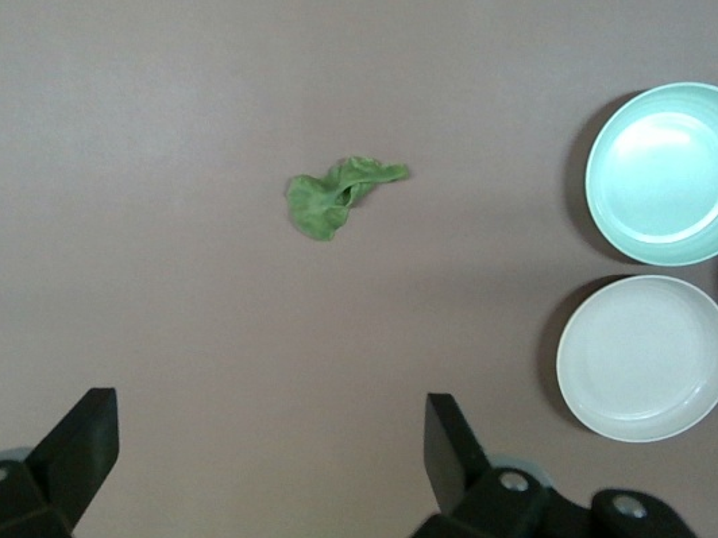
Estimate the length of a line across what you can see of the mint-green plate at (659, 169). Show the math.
Real size ≈ 19.4 cm
Edge pixels: (659, 86), (659, 264)
Apparent size = 264 − 86 = 178 px
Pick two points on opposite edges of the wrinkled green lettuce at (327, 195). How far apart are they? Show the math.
Real size ≈ 11.1 cm
Edge pixels: (295, 222), (372, 159)
Apparent size = √((372 − 295)² + (222 − 159)²) = 99 px
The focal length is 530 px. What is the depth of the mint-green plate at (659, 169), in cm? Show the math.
Distance = focal length × real size / apparent size = 530 × 19.4 / 178 = 57.8 cm
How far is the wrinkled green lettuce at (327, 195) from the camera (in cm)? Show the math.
Distance = focal length × real size / apparent size = 530 × 11.1 / 99 = 59.4 cm
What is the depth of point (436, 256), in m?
0.602
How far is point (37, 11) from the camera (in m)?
0.576
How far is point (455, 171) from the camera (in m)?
0.590
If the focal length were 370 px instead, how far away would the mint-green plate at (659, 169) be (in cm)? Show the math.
Distance = focal length × real size / apparent size = 370 × 19.4 / 178 = 40.3 cm
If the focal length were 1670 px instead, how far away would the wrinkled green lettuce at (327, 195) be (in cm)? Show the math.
Distance = focal length × real size / apparent size = 1670 × 11.1 / 99 = 187.2 cm
